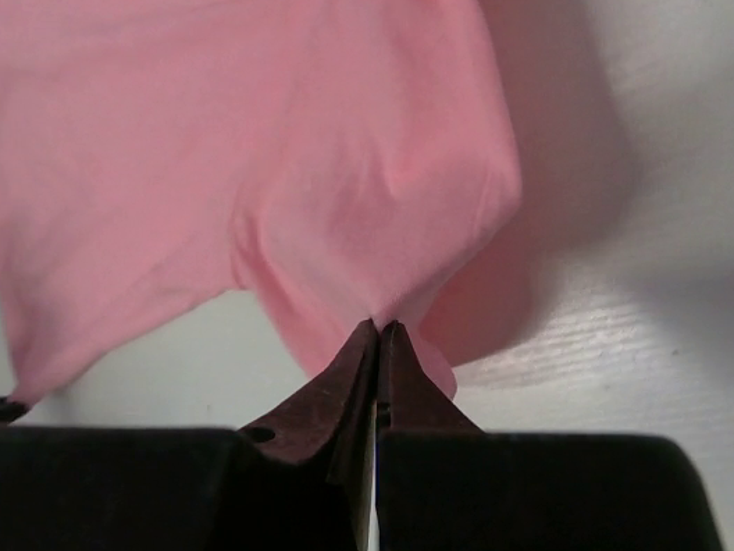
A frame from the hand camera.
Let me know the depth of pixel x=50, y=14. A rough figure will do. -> The depth is 0.34 meters.
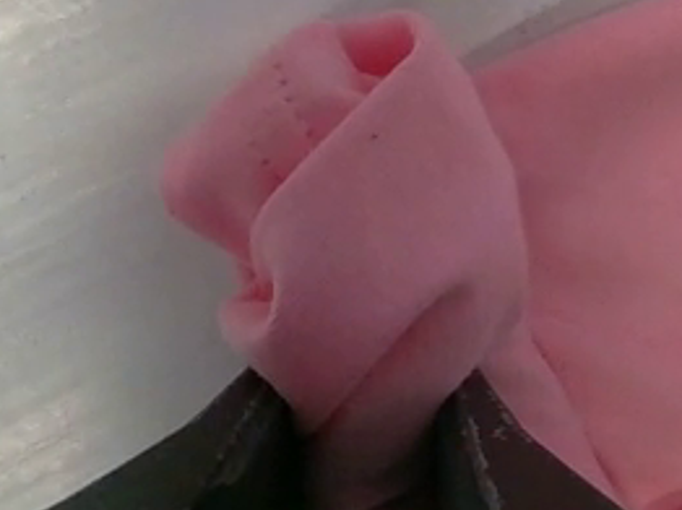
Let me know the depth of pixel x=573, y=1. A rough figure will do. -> The depth is 0.16 meters.
